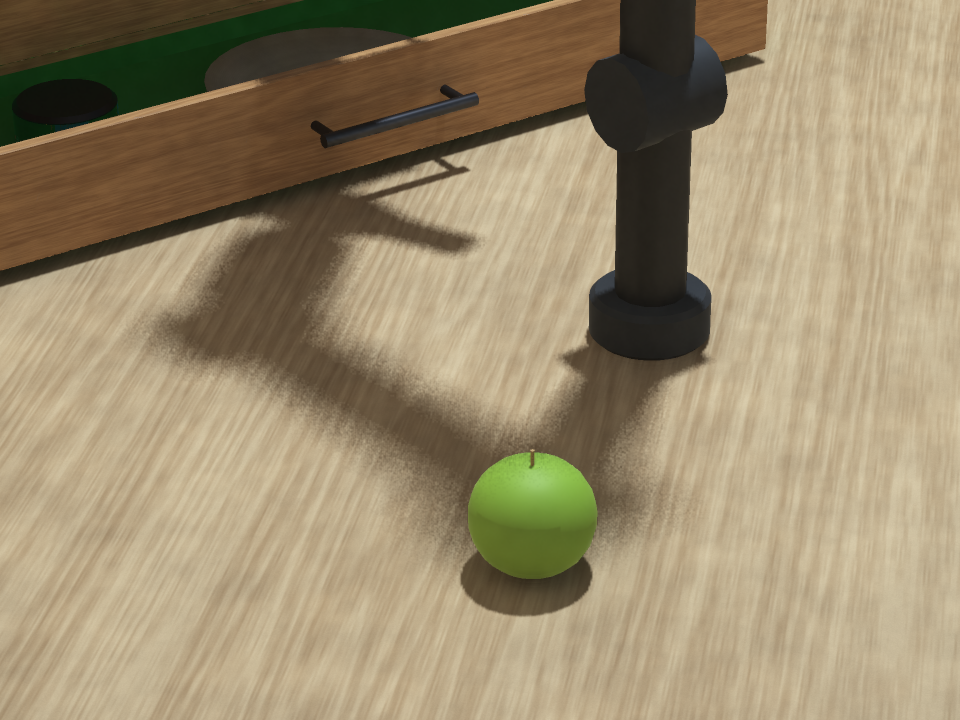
Operator: Range to pixel (714, 30)? Measure in centimetres. Digits only.
Robot: 219
Operator: nearer the camera? pixel (313, 398) or pixel (737, 86)
Robot: pixel (313, 398)
Operator: Which one is farther, camera-wise: pixel (385, 691) or pixel (65, 330)?
Robot: pixel (65, 330)
Operator: Guess how far pixel (284, 579) is from the lens. Measure in centimetres. Digits only.
Robot: 155
Operator: I'd like the distance from the camera to pixel (714, 87). Measure in centimetres. Digits only.
Robot: 171
